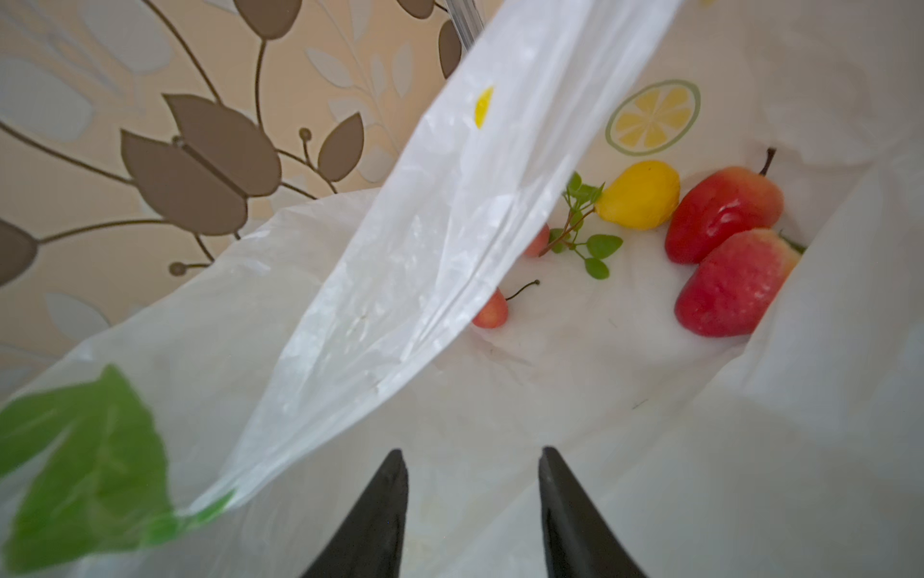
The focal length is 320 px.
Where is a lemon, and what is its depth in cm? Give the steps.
Location: (640, 199)
Opposite edges: (620, 176), (664, 221)
Span in the image = sqrt((664 - 620)^2 + (221 - 176)^2) = 63 px
Actual span: about 5.0 cm
Distance from the camera = focal length * actual span / span in the image = 320 * 5.0 / 63 = 25.4 cm
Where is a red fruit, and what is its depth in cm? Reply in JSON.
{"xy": [736, 282], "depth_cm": 19.4}
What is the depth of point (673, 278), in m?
0.254
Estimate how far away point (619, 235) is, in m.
0.295
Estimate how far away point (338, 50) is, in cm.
47.6
